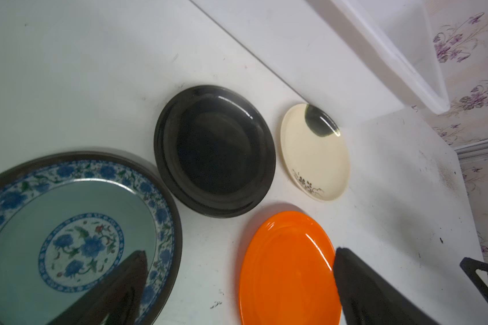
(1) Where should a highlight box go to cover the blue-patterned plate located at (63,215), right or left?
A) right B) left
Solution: B)
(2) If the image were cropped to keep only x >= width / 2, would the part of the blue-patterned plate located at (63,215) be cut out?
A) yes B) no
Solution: A)
